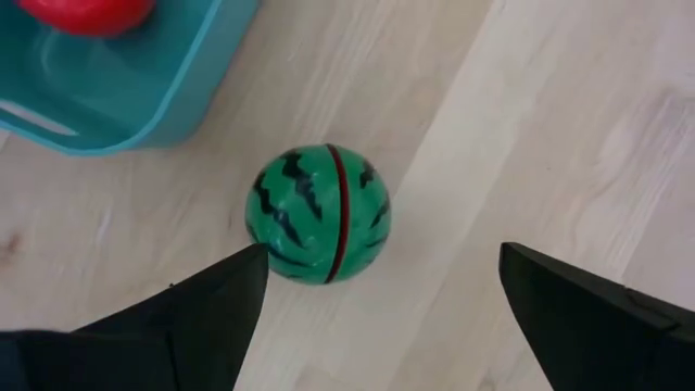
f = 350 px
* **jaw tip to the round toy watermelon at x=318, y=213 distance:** 3 cm
